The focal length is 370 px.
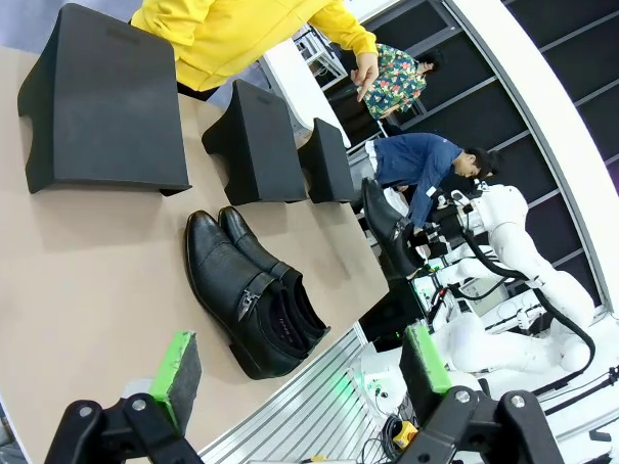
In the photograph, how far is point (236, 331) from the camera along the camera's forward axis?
1.605 ft

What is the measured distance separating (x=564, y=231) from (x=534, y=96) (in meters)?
1.824

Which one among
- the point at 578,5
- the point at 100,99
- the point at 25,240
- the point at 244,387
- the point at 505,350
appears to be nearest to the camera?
the point at 25,240

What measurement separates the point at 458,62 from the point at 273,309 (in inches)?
211.72

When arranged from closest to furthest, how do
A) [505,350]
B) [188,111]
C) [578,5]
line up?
[188,111] < [505,350] < [578,5]

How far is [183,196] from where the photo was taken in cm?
57.7

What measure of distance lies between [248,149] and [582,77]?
5102mm

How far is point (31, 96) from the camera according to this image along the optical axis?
335mm

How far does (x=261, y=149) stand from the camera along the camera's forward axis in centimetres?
69.3

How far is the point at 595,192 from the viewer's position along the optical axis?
3.689m

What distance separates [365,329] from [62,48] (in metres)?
2.183

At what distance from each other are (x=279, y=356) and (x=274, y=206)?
0.410m

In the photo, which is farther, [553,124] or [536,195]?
[536,195]

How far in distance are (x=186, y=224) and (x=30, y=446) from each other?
14.84 inches

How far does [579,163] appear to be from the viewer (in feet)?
12.430

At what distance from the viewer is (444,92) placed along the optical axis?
15.914 ft

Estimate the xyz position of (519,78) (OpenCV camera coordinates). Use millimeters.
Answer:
(2793, -2046, 4092)

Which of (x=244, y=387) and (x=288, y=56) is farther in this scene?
(x=288, y=56)

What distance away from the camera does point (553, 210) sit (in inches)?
165.99

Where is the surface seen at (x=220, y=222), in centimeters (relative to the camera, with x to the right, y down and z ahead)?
(-14.7, -1.6, 60.1)

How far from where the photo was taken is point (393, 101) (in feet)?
10.920

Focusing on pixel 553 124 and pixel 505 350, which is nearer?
pixel 505 350

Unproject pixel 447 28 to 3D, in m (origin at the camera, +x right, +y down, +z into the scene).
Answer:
(2.074, -3.049, 4.706)
